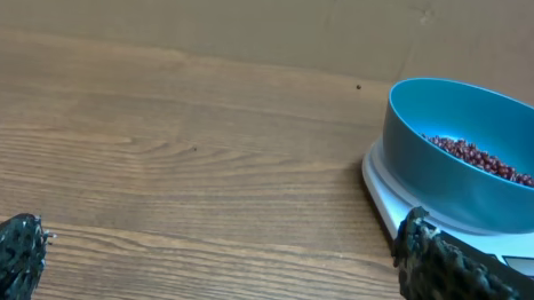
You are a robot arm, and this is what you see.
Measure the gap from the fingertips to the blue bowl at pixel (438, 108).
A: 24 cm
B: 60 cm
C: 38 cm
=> C: 38 cm
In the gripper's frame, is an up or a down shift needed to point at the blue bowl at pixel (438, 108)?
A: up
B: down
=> B: down
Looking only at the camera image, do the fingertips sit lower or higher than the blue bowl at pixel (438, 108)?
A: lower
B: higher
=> A: lower
